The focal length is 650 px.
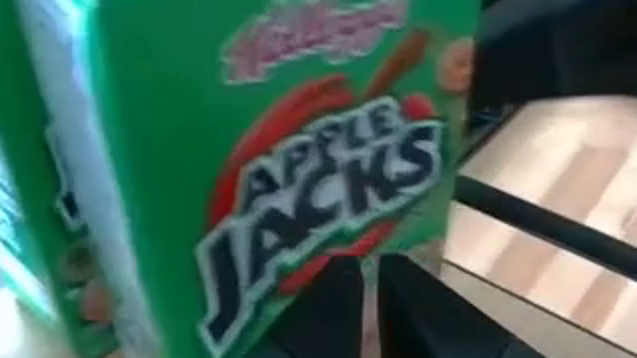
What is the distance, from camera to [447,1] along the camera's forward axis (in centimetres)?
11.4

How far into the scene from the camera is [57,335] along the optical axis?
178mm

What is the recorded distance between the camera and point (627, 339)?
369mm

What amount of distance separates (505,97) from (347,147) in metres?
0.06

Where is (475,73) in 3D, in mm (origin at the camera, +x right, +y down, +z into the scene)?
(36, -25, 149)

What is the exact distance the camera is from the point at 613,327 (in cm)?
37.6

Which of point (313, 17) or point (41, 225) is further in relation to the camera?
point (41, 225)

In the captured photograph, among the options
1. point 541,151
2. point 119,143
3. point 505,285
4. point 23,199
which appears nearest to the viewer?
point 119,143

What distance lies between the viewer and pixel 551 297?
1.300 ft

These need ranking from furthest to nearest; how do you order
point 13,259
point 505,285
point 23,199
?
point 505,285 → point 13,259 → point 23,199

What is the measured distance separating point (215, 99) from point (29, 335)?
124mm

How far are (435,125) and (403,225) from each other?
23mm

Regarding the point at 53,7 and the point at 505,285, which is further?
the point at 505,285

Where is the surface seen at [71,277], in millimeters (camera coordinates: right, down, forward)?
(-61, 24, 159)

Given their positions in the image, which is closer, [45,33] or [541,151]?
[45,33]

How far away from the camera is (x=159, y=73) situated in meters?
0.09

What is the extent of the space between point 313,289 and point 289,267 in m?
0.04

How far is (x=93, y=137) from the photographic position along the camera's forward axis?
9.9cm

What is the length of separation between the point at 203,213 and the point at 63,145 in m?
0.04

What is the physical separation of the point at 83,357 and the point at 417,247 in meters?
0.10

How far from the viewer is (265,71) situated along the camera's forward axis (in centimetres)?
9.9

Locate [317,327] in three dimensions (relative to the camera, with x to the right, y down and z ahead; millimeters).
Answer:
(0, 17, 77)

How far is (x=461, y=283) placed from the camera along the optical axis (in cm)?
20.0
